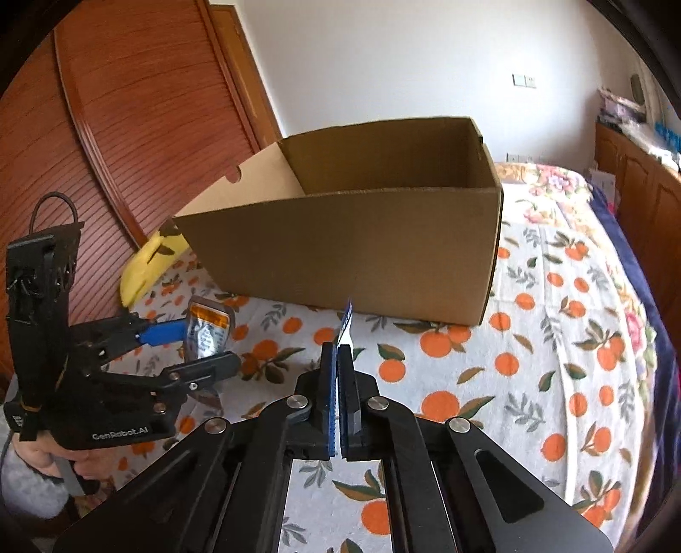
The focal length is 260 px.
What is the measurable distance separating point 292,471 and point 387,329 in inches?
5.52

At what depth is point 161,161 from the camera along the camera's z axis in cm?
69.2

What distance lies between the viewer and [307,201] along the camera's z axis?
16.3 centimetres

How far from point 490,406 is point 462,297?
8.3 cm

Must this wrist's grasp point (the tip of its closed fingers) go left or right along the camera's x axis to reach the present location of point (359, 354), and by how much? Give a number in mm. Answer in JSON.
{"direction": "right", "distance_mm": 21}

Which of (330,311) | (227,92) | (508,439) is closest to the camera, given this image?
(508,439)

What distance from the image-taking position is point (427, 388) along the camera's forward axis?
172 mm

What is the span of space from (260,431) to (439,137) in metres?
0.360

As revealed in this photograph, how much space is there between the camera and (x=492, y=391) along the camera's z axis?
0.497ft

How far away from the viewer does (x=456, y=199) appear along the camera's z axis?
0.125 meters

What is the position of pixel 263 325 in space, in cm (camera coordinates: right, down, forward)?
(-7.2, 4.6, 26.3)

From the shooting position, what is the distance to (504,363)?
163mm

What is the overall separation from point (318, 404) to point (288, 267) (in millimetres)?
159

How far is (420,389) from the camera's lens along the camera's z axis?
0.173 metres

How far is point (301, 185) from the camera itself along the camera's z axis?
43.0 cm

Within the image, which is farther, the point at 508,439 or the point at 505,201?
the point at 505,201

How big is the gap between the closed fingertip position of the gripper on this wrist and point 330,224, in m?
0.085

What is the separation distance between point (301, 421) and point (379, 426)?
2.5 cm

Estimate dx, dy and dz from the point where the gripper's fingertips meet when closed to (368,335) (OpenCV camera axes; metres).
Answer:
(0.030, 0.010, 0.092)

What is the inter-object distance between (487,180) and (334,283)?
0.144 meters

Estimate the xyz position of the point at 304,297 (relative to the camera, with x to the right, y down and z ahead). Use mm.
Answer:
(-27, 16, 254)

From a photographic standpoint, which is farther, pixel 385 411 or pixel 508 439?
pixel 508 439

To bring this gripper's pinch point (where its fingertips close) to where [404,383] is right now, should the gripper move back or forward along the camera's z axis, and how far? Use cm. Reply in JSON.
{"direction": "forward", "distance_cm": 5.2}

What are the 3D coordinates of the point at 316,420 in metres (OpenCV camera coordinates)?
(-0.005, 0.044, 0.074)

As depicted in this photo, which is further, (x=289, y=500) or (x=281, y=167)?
(x=281, y=167)

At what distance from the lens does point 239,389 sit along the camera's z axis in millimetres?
212

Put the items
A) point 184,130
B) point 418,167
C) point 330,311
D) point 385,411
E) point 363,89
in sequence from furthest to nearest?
point 363,89, point 184,130, point 418,167, point 330,311, point 385,411
